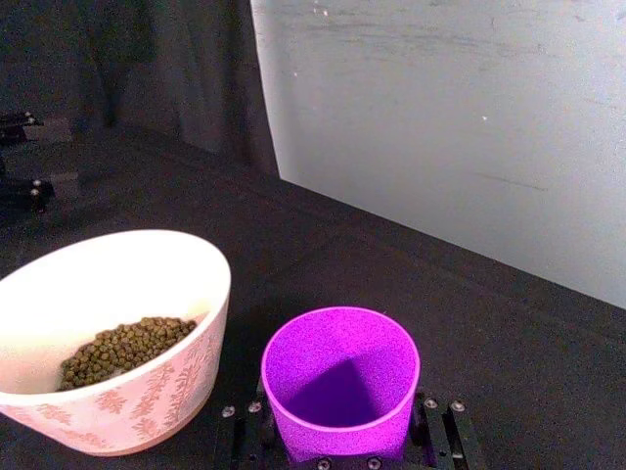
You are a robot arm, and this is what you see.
Is the camera closer to the bowl at pixel [110, 338] than to the spot at [401, 345]?
no
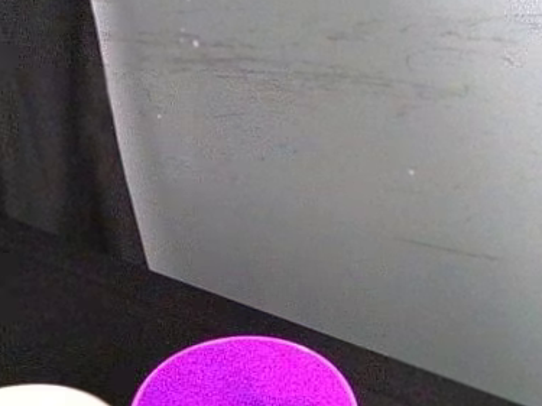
Is the camera closer to the spot at [120, 31] than to the spot at [289, 392]?
no
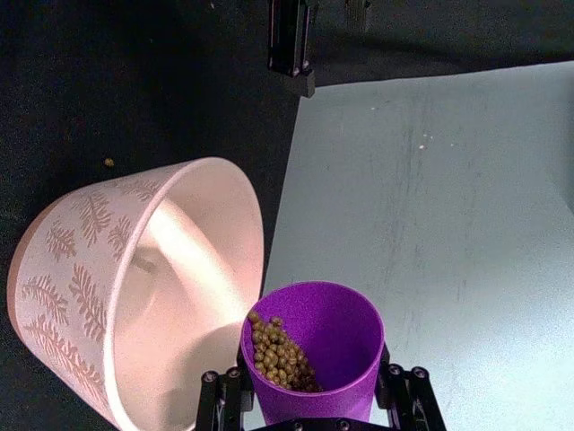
Is the camera closer to the spot at [297, 39] than to the olive-brown mung beans at pixel [278, 356]?
no
